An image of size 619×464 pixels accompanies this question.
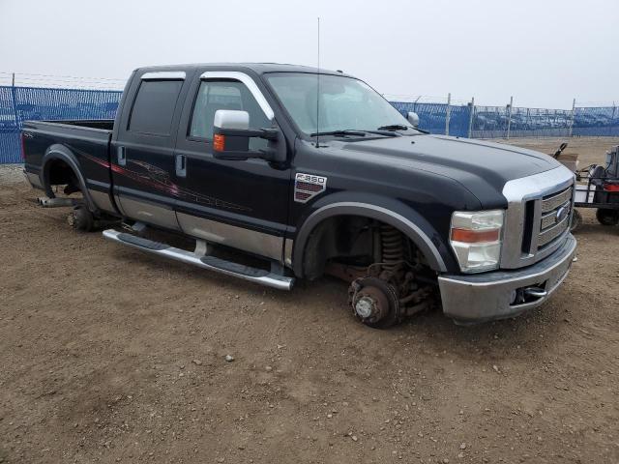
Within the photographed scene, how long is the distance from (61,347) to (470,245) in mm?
2824

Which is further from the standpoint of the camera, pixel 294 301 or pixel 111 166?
pixel 111 166

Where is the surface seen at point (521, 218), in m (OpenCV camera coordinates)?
(1.29, -0.08, 3.11)

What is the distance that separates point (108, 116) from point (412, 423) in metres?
12.5

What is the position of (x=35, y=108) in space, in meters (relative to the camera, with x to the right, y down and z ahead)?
(-6.52, -2.93, 12.15)

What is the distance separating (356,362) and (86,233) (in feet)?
14.3

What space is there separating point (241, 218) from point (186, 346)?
3.66 feet

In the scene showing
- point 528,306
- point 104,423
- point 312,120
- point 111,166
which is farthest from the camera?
point 111,166

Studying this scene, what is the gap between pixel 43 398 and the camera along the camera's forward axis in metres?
2.96

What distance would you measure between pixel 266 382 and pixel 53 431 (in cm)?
118

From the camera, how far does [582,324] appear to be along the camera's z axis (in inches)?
152

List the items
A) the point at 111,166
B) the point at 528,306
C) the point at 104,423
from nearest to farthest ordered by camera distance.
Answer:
the point at 104,423 < the point at 528,306 < the point at 111,166

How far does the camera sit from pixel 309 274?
3912mm

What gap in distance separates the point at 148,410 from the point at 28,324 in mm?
1625

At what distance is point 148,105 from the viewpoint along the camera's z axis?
4910 millimetres

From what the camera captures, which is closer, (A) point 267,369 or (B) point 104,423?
(B) point 104,423

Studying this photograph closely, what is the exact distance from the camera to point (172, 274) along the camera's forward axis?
496 cm

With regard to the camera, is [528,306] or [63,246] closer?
[528,306]

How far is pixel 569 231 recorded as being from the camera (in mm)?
4055

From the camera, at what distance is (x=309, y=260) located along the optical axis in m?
3.87

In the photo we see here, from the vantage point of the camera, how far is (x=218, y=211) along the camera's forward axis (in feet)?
14.1

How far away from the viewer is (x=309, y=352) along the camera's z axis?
3504mm

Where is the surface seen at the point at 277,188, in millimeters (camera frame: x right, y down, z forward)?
(-245, -332, 3857)
